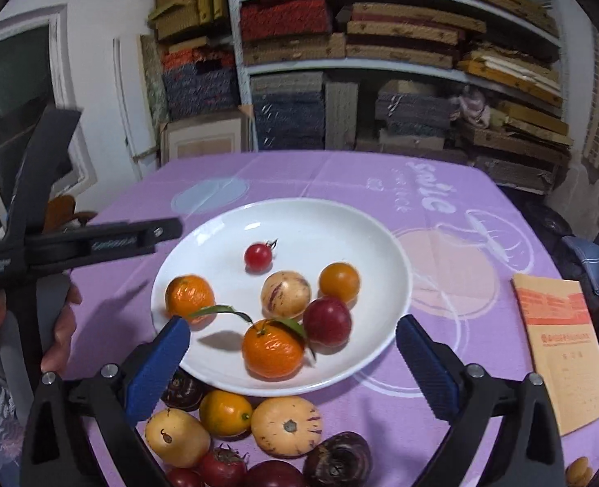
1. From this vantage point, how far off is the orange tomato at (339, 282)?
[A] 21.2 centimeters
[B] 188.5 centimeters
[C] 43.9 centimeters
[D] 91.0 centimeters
[A] 21.2 centimeters
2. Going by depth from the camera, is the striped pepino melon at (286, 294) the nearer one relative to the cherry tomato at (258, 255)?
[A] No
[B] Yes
[B] Yes
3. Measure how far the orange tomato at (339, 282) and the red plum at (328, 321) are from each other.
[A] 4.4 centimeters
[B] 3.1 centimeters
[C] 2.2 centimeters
[A] 4.4 centimeters
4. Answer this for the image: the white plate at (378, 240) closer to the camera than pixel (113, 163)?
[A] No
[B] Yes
[B] Yes
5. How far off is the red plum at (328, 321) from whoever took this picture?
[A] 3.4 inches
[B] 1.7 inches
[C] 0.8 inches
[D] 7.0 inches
[D] 7.0 inches
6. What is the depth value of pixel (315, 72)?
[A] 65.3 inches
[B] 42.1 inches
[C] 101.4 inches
[B] 42.1 inches
